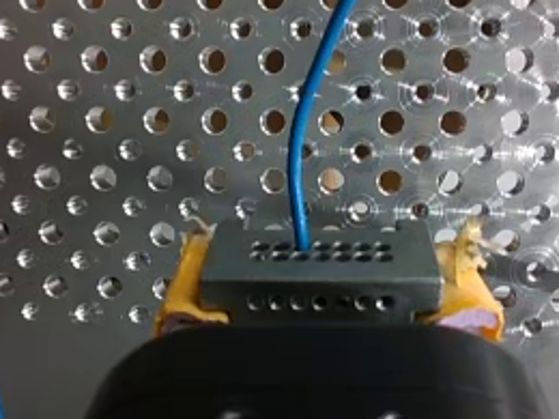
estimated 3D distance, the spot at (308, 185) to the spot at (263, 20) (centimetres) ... 5.7
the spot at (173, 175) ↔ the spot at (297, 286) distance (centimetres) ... 12.8
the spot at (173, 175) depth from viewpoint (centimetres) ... 22.9
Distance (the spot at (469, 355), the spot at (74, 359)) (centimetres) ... 19.9
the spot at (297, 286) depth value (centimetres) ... 11.1
